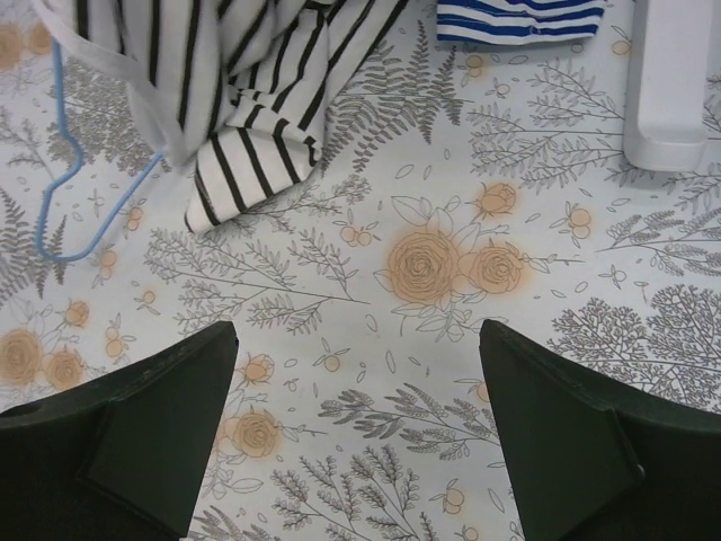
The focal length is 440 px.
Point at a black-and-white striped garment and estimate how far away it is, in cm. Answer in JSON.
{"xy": [233, 79], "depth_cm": 28.0}
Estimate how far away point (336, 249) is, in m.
0.266
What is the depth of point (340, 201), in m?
0.268
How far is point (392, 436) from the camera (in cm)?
24.9
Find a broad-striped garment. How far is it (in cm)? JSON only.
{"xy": [484, 21], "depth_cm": 23.3}
